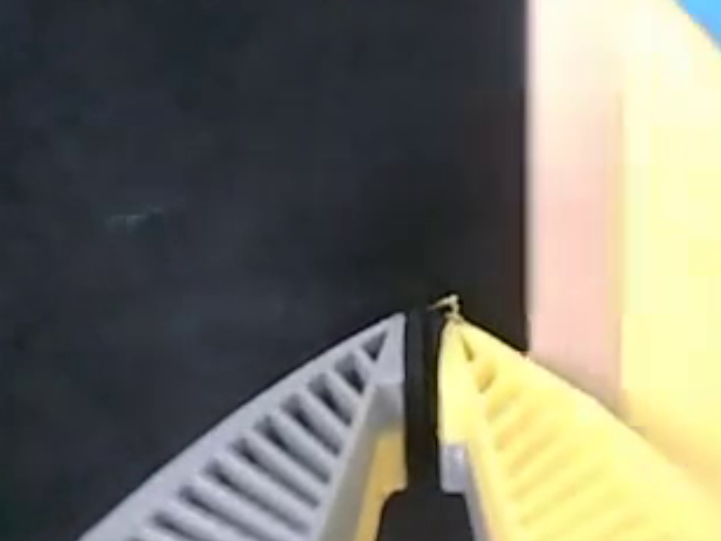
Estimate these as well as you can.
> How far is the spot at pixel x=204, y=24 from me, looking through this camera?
Roughly 5.1 inches.
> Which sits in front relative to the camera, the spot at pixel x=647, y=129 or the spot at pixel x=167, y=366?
The spot at pixel x=647, y=129.
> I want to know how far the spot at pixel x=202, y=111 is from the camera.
Roughly 5.2 inches.
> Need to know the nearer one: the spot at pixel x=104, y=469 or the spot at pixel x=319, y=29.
The spot at pixel x=319, y=29.
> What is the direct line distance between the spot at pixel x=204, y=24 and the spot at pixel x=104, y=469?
Roughly 2.4 inches.
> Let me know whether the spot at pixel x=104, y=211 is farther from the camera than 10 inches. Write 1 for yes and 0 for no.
0
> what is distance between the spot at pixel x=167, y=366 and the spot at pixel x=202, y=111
Roughly 1.3 inches.
